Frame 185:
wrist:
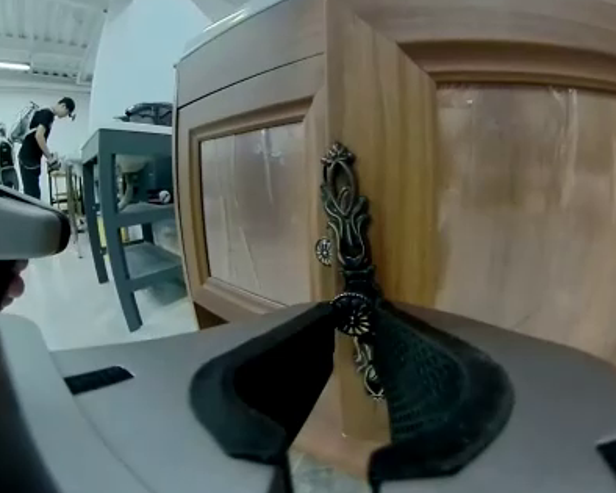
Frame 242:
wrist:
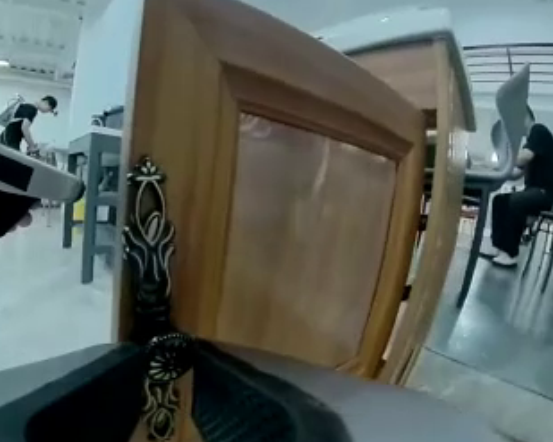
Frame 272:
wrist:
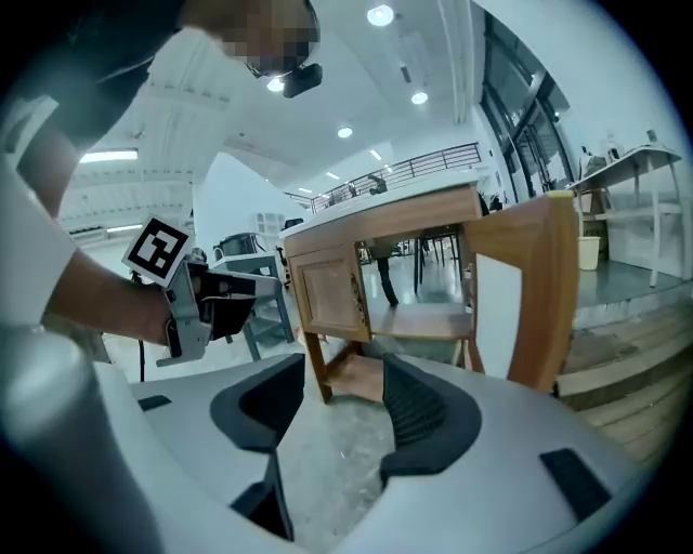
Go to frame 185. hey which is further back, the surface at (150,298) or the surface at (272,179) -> The farther one is the surface at (150,298).
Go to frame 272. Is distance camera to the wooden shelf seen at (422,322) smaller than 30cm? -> no
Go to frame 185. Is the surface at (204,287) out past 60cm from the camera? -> no
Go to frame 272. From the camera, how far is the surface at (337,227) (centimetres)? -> 44.2cm or so.
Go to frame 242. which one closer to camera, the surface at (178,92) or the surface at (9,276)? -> That would be the surface at (178,92).
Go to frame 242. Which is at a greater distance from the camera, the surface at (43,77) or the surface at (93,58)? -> Looks like the surface at (43,77).
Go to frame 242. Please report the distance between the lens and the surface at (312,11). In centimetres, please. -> Maybe 624.3cm.
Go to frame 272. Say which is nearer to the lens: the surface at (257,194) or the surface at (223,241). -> The surface at (223,241) is the nearer one.
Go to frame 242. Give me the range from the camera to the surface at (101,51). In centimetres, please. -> Close to 258.3cm.
